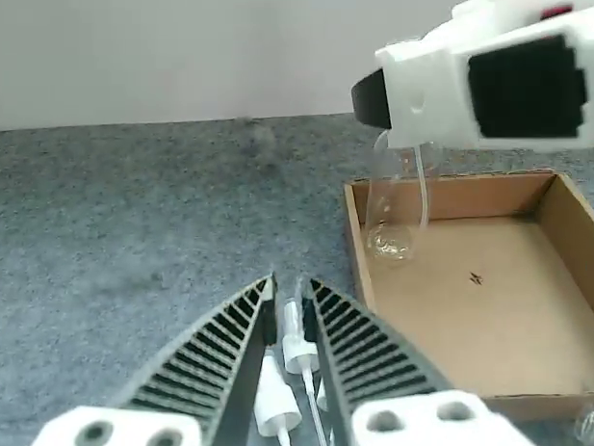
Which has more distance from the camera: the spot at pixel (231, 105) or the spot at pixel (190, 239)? The spot at pixel (231, 105).
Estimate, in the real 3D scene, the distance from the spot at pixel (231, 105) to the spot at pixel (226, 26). About 2.9 inches.
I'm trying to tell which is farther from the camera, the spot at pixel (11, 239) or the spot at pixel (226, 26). The spot at pixel (226, 26).
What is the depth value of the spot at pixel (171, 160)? About 15.5 inches.
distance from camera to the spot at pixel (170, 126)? About 17.1 inches.
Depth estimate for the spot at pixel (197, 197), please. About 14.1 inches.
